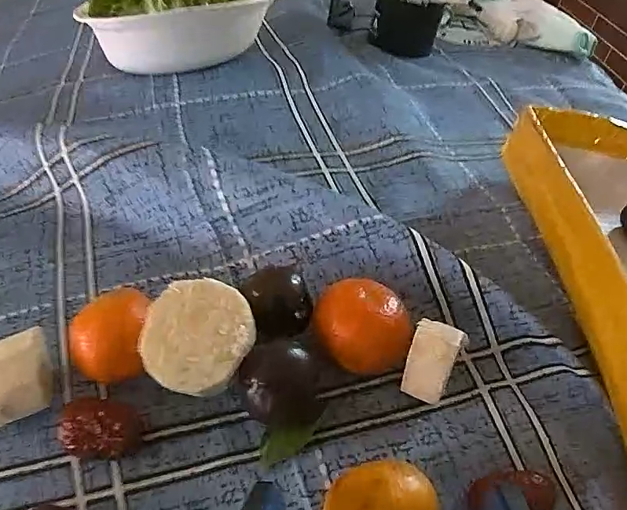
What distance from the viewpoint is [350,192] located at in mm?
253

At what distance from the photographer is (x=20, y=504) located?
0.425ft

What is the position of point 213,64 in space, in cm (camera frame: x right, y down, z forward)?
(-7.4, -13.8, 32.4)

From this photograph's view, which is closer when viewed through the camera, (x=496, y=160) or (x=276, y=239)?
(x=276, y=239)

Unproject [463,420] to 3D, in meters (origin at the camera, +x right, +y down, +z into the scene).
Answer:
(0.056, 0.061, 0.167)

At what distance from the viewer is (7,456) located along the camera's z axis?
14.0cm

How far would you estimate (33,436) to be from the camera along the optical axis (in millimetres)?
147

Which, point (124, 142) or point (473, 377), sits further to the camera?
point (124, 142)

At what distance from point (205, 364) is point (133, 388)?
0.139 feet

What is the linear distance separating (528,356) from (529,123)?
0.436 ft

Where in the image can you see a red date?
(533, 490)

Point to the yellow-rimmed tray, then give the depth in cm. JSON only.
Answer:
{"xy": [624, 341], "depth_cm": 16.2}

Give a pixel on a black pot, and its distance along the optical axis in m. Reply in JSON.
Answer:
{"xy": [408, 22], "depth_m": 0.368}

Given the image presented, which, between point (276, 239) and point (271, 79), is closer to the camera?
point (276, 239)

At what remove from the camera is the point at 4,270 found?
0.198 metres

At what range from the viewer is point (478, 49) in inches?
16.60

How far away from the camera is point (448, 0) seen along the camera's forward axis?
14.32 inches

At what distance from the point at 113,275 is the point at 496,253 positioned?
18.3 cm

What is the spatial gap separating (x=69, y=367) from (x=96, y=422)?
3.9 cm

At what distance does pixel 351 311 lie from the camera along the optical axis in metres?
0.165
